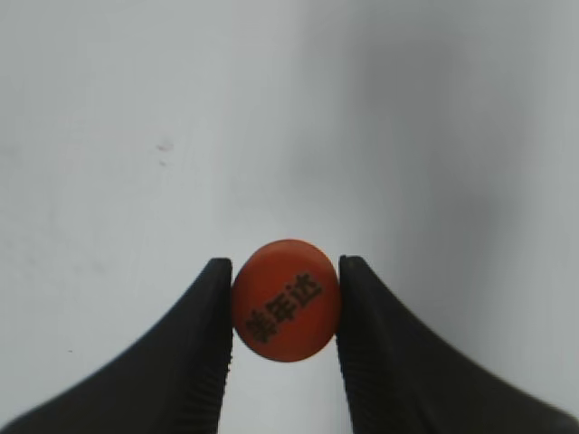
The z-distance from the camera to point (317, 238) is 22.9 cm.
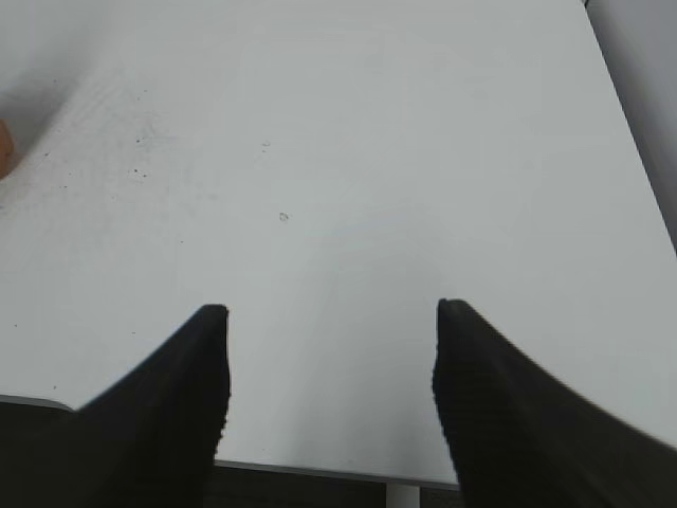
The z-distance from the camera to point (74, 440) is 7.0 cm.
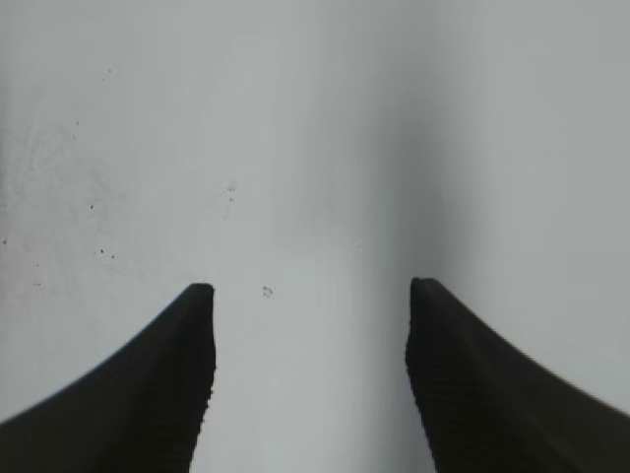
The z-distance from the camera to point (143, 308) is 37.0 cm.
